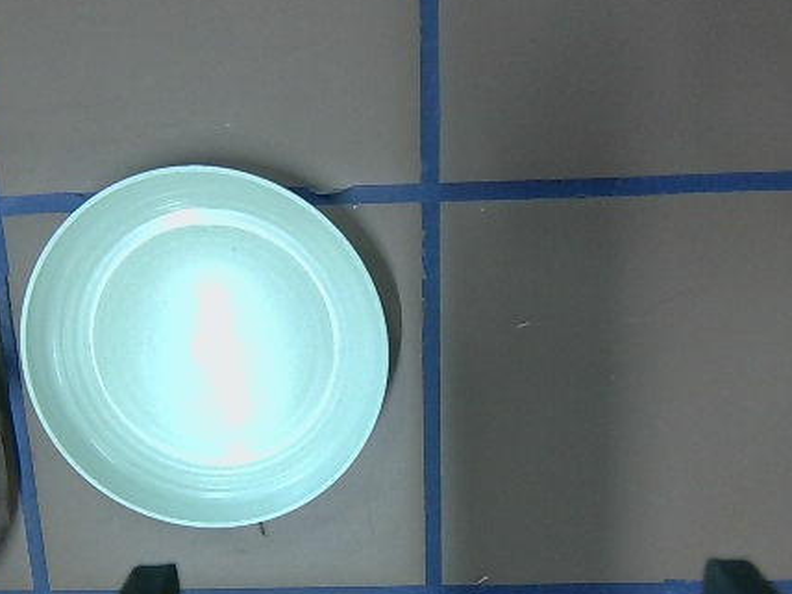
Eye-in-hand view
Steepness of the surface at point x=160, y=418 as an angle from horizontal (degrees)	2 degrees
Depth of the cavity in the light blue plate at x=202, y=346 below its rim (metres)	0.018 metres
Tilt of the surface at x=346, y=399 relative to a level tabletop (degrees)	25 degrees
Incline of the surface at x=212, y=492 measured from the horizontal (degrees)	31 degrees
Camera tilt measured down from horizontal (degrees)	80 degrees
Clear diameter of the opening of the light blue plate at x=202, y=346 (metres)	0.185 metres
